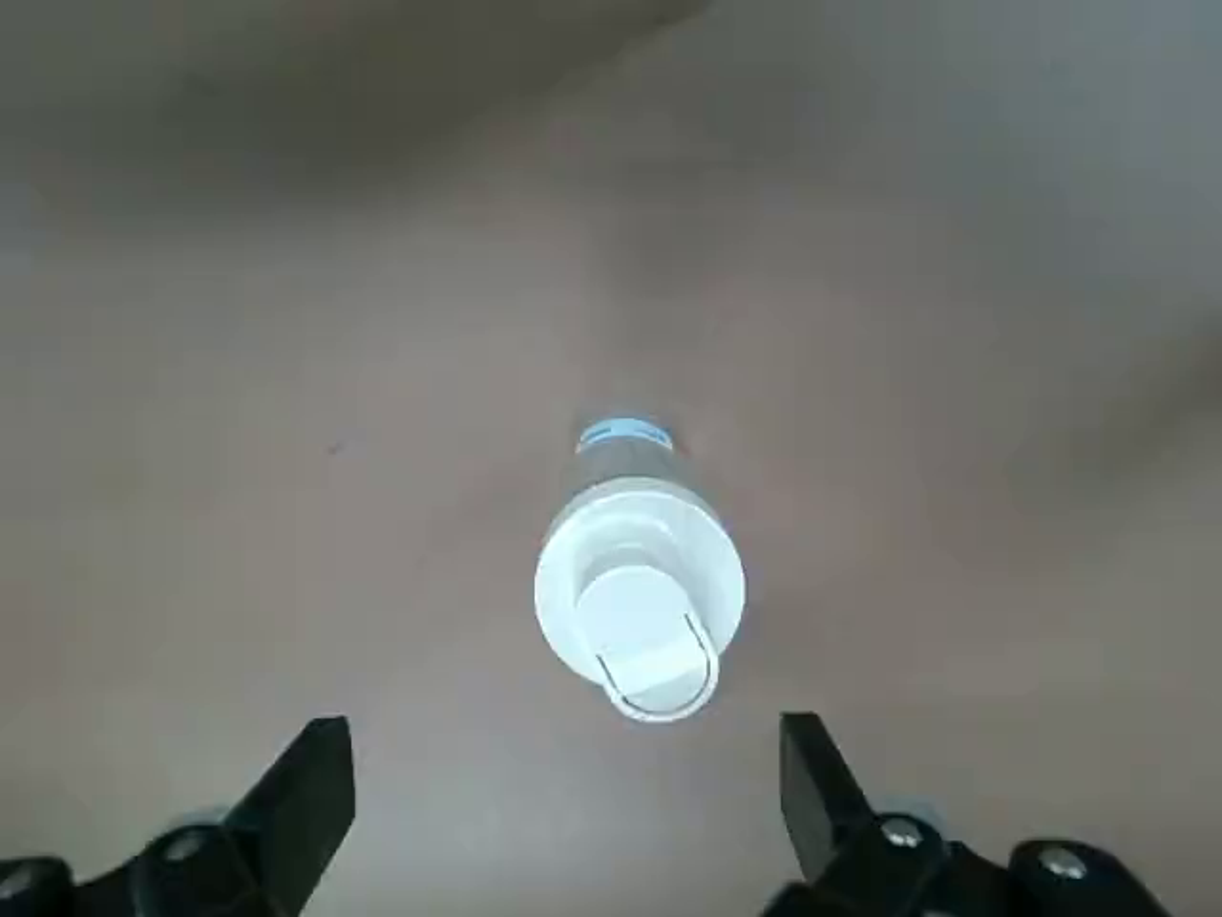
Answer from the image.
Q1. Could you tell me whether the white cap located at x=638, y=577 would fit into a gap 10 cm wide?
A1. yes

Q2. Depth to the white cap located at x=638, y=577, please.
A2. 17.1 cm

